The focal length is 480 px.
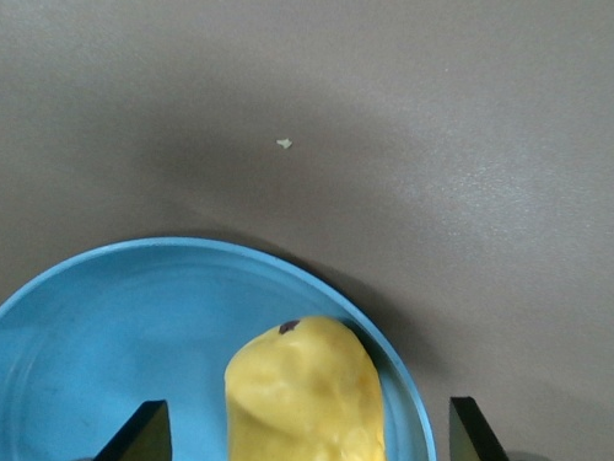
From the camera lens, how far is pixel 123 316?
0.200 m

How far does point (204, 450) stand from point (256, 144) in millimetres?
132

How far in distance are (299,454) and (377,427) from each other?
0.033 metres

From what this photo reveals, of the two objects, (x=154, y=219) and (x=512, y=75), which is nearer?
(x=512, y=75)

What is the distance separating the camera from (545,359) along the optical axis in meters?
0.189

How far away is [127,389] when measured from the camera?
8.11 inches

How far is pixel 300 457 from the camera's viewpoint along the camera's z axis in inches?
6.25

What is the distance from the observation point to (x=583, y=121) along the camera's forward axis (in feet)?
0.574

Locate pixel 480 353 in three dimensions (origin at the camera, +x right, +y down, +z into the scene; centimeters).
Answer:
(7.2, 5.1, 19.2)

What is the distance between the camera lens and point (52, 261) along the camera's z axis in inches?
8.17

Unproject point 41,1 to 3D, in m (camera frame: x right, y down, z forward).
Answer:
(-0.103, -0.089, 0.193)

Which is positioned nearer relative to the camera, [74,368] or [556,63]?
[556,63]

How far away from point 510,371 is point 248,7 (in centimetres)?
17.9

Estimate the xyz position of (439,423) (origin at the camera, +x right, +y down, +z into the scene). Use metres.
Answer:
(0.057, 0.083, 0.198)

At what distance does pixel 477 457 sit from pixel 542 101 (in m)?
0.132

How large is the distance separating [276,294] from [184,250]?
39 mm

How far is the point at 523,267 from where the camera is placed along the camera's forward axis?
0.607ft

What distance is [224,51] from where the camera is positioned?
187 millimetres

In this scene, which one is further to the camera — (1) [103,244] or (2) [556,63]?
(1) [103,244]

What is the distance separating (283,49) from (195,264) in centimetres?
9.0

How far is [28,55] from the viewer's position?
0.196m
